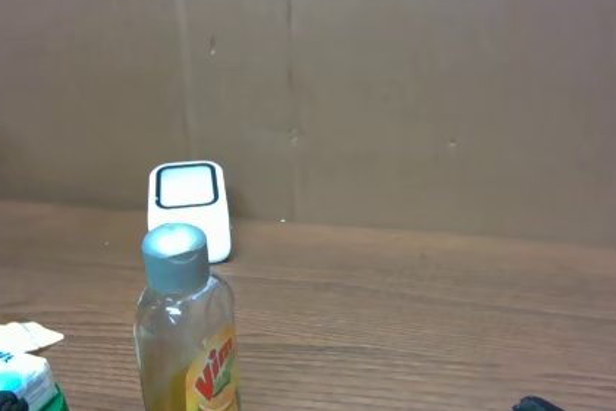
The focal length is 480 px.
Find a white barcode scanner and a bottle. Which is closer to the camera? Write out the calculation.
White barcode scanner: at (187, 182), depth ≈ 57.1 cm
Bottle: at (187, 342), depth ≈ 23.6 cm
Depths: 23.6 < 57.1
Answer: bottle
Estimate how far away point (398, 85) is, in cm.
54.8
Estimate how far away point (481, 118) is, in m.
0.539
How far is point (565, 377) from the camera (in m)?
0.362
